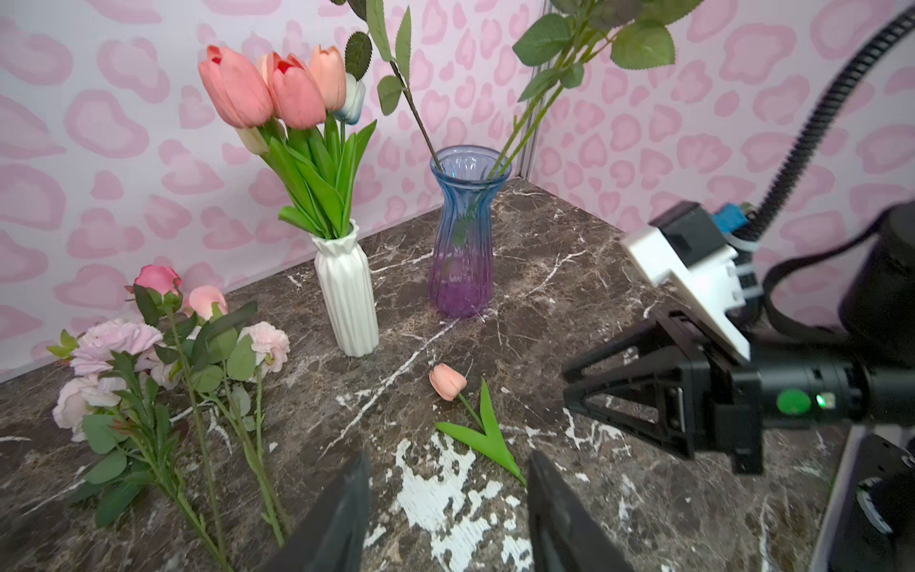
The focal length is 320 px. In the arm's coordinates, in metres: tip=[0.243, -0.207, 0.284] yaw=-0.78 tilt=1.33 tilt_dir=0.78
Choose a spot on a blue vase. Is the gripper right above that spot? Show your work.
Blue vase: at (462, 259)
Going straight down, the gripper lands: below the image
Offset right in the image ~ 0.028 m
Offset up in the image ~ 0.319 m
Image right, in the arm's axes = (cos(yaw), sin(yaw)) = (cos(-0.78), sin(-0.78)) = (0.711, -0.703)
Image up, in the arm's axes = (-sin(yaw), cos(yaw)) = (0.703, 0.711)
Move = offset right * image right + offset up * image up = 0.028 * (0.711, -0.703) + 0.319 * (0.703, 0.711) = (0.244, 0.207) m
New position = tip + move = (0.243, -0.207) + (0.244, 0.207) = (0.487, 0.000) m
Length of the move = sqrt(0.244**2 + 0.207**2) = 0.320 m
Lined up (within 0.02 m)? 0.320 >= 0.02, so no
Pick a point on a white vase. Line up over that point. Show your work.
White vase: at (341, 263)
Going straight down, the gripper lands: below the image
Offset right in the image ~ -0.111 m
Offset up in the image ~ 0.242 m
Image right, in the arm's axes = (cos(yaw), sin(yaw)) = (cos(-0.78), sin(-0.78)) = (0.711, -0.703)
Image up, in the arm's axes = (-sin(yaw), cos(yaw)) = (0.703, 0.711)
Move = offset right * image right + offset up * image up = -0.111 * (0.711, -0.703) + 0.242 * (0.703, 0.711) = (0.091, 0.250) m
New position = tip + move = (0.243, -0.207) + (0.091, 0.250) = (0.334, 0.043) m
Length of the move = sqrt(0.091**2 + 0.250**2) = 0.266 m
Lined up to begin with (within 0.02 m)? 0.266 >= 0.02, so no
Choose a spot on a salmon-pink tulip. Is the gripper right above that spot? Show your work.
Salmon-pink tulip: at (230, 76)
Going straight down, the gripper lands: below the image
Offset right in the image ~ -0.139 m
Offset up in the image ~ 0.196 m
Image right, in the arm's axes = (cos(yaw), sin(yaw)) = (cos(-0.78), sin(-0.78)) = (0.711, -0.703)
Image up, in the arm's axes = (-sin(yaw), cos(yaw)) = (0.703, 0.711)
Move = offset right * image right + offset up * image up = -0.139 * (0.711, -0.703) + 0.196 * (0.703, 0.711) = (0.039, 0.237) m
New position = tip + move = (0.243, -0.207) + (0.039, 0.237) = (0.282, 0.030) m
Length of the move = sqrt(0.039**2 + 0.237**2) = 0.240 m
Lined up (within 0.02 m)? 0.240 >= 0.02, so no
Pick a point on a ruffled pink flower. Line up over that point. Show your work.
Ruffled pink flower: at (268, 338)
Going straight down, the gripper lands: below the image
Offset right in the image ~ -0.227 m
Offset up in the image ~ 0.240 m
Image right, in the arm's axes = (cos(yaw), sin(yaw)) = (cos(-0.78), sin(-0.78)) = (0.711, -0.703)
Image up, in the arm's axes = (-sin(yaw), cos(yaw)) = (0.703, 0.711)
Move = offset right * image right + offset up * image up = -0.227 * (0.711, -0.703) + 0.240 * (0.703, 0.711) = (0.007, 0.330) m
New position = tip + move = (0.243, -0.207) + (0.007, 0.330) = (0.250, 0.123) m
Length of the move = sqrt(0.007**2 + 0.330**2) = 0.330 m
Lined up to begin with (within 0.02 m)? 0.330 >= 0.02, so no
